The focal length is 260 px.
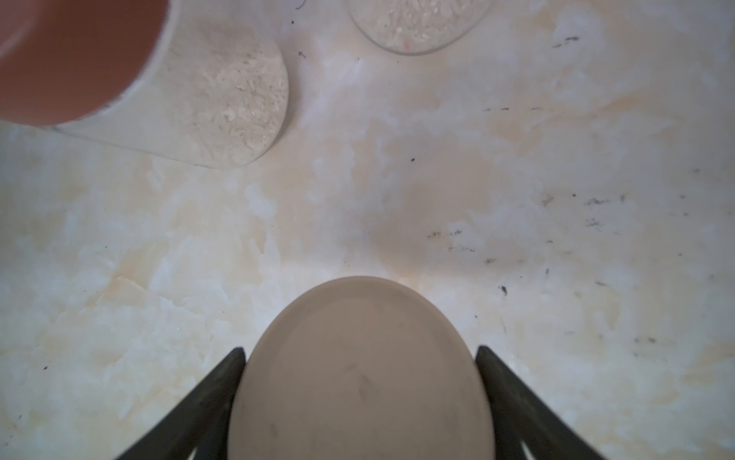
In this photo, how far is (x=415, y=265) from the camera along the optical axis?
15.2 centimetres

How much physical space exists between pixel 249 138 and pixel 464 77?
4.91 inches

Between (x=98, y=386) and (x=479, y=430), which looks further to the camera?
(x=98, y=386)

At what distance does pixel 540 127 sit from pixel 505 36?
5.1cm

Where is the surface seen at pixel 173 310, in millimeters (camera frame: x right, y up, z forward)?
(-128, -58, 177)

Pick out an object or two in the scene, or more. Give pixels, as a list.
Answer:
- beige lid (360, 381)

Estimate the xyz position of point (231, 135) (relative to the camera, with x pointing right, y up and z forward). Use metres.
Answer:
(-0.064, 0.040, 0.128)

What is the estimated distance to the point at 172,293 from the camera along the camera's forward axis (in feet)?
0.580

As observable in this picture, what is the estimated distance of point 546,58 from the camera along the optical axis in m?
0.140

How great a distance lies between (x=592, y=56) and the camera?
13.7 centimetres

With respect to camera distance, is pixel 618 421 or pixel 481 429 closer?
pixel 481 429

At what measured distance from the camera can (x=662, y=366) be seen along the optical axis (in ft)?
0.449

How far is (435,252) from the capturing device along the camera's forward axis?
150 mm

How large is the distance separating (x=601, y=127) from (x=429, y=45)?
101 millimetres

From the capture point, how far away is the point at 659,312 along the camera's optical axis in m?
0.137

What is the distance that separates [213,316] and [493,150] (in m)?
0.201

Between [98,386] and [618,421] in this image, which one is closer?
[618,421]

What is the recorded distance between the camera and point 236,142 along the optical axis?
13.6 centimetres
